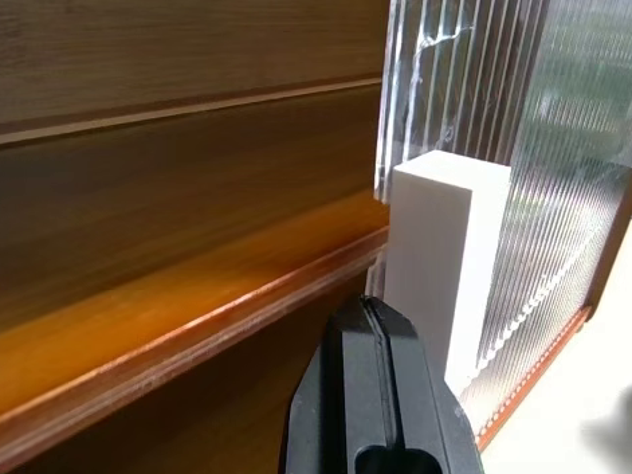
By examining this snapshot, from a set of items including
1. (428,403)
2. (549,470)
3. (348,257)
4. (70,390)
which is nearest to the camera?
(428,403)

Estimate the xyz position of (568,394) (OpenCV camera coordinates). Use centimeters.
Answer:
(18.5, 11.5, 37.7)

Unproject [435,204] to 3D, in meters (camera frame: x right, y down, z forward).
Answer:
(0.025, -0.007, 0.109)

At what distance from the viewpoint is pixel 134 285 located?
134mm

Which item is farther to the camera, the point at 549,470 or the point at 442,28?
the point at 549,470

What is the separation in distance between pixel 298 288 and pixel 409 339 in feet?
0.168

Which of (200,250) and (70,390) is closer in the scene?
(70,390)

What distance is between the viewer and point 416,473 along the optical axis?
0.223 ft

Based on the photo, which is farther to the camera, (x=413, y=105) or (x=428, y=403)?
(x=413, y=105)

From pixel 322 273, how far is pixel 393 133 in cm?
4.4

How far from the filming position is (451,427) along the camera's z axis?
2.81 inches

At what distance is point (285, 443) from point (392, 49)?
7.4cm

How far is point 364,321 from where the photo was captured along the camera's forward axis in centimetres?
9.3

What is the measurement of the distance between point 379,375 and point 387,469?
0.046 ft

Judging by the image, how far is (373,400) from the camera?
0.073 m

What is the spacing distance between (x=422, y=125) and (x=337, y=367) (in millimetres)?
61

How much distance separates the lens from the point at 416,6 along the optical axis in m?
0.103

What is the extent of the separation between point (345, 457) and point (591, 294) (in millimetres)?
409

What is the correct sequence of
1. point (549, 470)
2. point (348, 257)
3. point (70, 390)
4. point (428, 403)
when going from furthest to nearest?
point (549, 470)
point (348, 257)
point (70, 390)
point (428, 403)

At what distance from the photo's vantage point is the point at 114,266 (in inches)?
5.54

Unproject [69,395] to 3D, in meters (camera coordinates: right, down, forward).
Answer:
(-0.049, 0.032, 0.104)

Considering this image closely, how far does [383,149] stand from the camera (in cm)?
11.2

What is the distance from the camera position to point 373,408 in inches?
2.82
